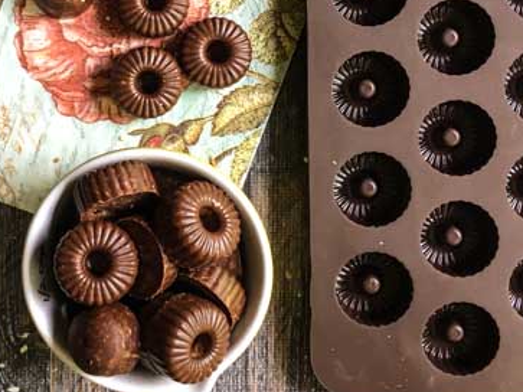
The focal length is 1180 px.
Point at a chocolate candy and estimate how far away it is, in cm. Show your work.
Position in the image: (199, 225)
Endpoints: (198, 267), (199, 182)
Size in the image = √((199 − 198)² + (267 − 182)²) = 85 px
Actual size ≈ 2.8 cm
Distance from the camera = focal length × actual size / size in the image = 1180 × 2.8 / 85 = 38.9 cm
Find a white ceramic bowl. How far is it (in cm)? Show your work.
Position in the image: (54, 303)
Endpoints: (25, 254), (270, 300)
Size in the image = √((270 − 25)² + (300 − 254)²) = 249 px
Actual size ≈ 8.3 cm
Distance from the camera = focal length × actual size / size in the image = 1180 × 8.3 / 249 = 39.3 cm
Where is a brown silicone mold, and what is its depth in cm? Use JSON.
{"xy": [457, 98], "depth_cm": 42.3}
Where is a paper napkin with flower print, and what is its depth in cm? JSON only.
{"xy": [87, 49], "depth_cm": 43.5}
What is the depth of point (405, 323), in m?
0.42
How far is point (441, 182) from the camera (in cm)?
42.4
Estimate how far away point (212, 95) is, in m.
0.43
